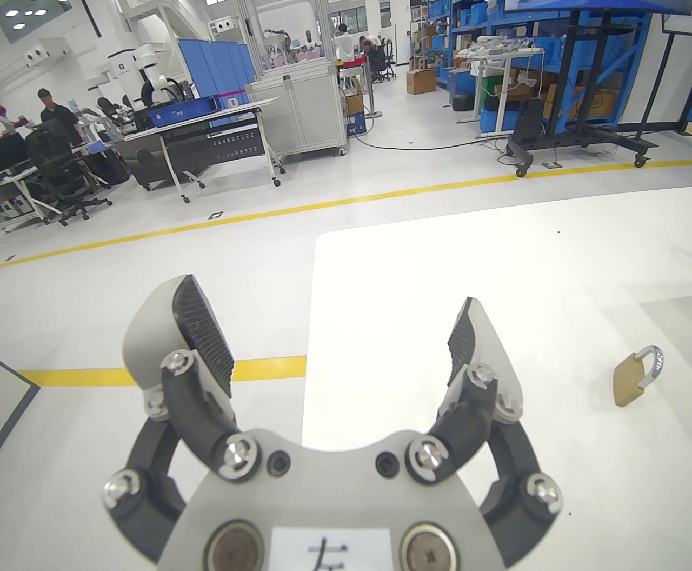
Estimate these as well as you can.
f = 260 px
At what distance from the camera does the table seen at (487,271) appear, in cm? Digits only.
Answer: 38
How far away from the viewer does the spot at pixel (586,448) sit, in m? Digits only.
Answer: 0.22
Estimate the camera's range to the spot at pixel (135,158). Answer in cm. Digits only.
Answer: 318
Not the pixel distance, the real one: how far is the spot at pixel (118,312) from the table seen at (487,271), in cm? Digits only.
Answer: 218
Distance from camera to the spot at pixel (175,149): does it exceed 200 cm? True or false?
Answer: true
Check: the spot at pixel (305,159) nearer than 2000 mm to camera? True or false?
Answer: false
